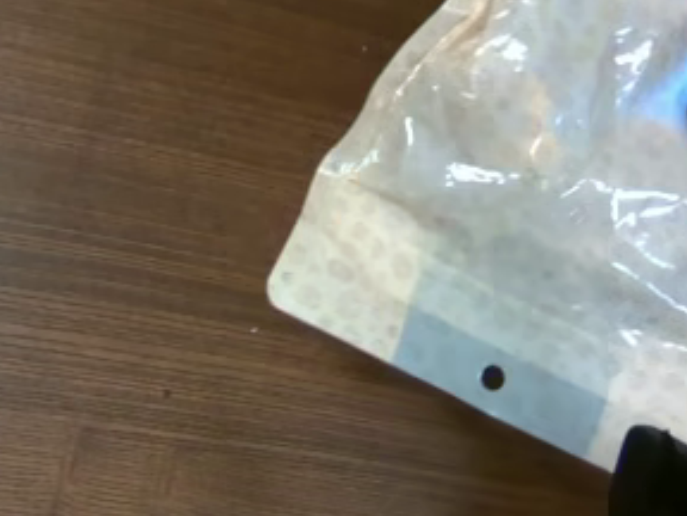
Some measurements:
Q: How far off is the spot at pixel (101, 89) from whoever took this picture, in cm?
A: The spot at pixel (101, 89) is at a depth of 29.9 centimeters.
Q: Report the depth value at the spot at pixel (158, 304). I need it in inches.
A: The range from the camera to the spot at pixel (158, 304) is 11.7 inches.
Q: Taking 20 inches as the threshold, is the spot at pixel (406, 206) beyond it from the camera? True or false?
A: False.
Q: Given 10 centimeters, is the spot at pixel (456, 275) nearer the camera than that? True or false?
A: False.
